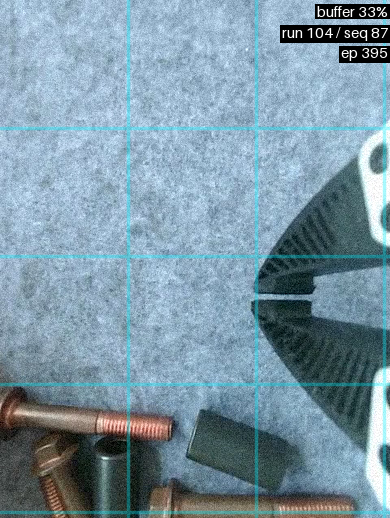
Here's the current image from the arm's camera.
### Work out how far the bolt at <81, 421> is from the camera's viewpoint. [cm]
Looks like 14.5 cm.

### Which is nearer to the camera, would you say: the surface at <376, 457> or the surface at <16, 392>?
Should be the surface at <376, 457>.

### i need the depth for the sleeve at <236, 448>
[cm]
Its depth is about 13.8 cm.

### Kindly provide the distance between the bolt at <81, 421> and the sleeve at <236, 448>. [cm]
That's roughly 6.1 cm.

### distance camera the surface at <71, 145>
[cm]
15.3 cm or so.

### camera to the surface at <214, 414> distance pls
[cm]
The surface at <214, 414> sits about 14.7 cm away.

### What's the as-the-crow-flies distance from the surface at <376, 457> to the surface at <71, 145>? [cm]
Looks like 14.6 cm.

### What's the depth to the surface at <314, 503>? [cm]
Close to 14.1 cm.

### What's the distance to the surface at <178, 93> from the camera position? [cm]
That's 14.7 cm.

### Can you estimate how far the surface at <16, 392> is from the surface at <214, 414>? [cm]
My estimate is 8.4 cm.

